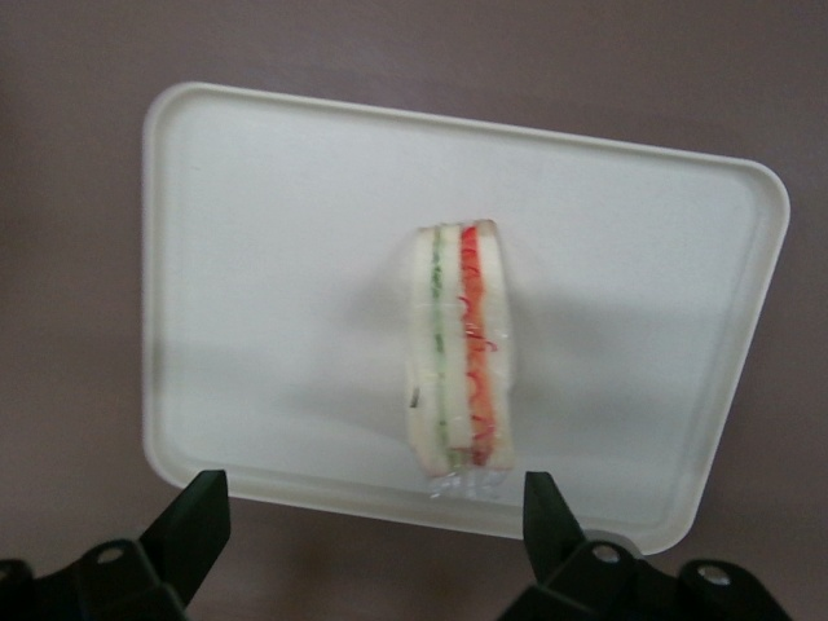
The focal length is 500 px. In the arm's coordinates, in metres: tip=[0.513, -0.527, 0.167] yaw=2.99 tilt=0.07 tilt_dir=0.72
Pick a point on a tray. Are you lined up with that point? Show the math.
Tray: at (260, 258)
Going straight down, the gripper lands at: (404, 365)
Offset right in the image ≈ -0.093 m
Offset up in the image ≈ 0.056 m
Image right, in the arm's axes = (cos(yaw), sin(yaw)) = (cos(2.99), sin(2.99)) = (-0.989, 0.151)
Image up, in the arm's axes = (-sin(yaw), cos(yaw)) = (-0.151, -0.989)
Move = offset right × image right + offset up × image up = -0.093 × (-0.989, 0.151) + 0.056 × (-0.151, -0.989) = (0.084, -0.069) m
New position = tip + move = (0.513, -0.527) + (0.084, -0.069) = (0.597, -0.596) m
Length of the move = √(0.084² + (-0.069)²) = 0.109 m
Lined up (within 0.02 m)? 0.109 ≥ 0.02, so no
